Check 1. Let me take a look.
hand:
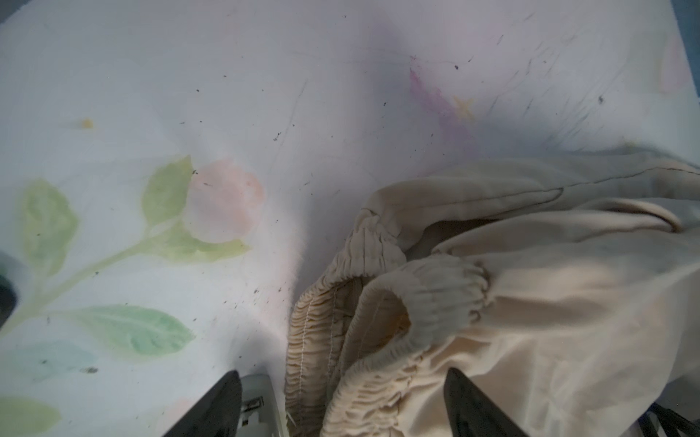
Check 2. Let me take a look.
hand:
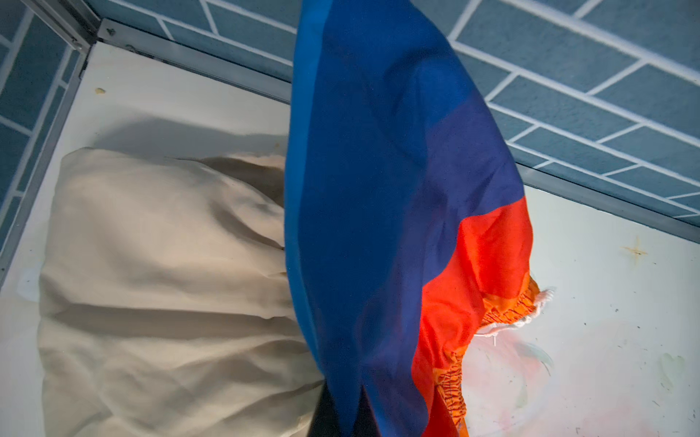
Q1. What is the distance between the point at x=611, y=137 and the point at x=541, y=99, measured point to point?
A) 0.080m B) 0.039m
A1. A) 0.080m

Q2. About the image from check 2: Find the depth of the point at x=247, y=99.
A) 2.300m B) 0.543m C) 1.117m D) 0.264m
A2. D) 0.264m

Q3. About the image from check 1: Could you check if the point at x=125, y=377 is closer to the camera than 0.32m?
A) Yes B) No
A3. A) Yes

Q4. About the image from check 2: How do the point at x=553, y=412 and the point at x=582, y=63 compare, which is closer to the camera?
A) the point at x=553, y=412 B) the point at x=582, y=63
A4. B) the point at x=582, y=63

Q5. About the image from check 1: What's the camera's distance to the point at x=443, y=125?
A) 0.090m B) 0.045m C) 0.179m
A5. C) 0.179m

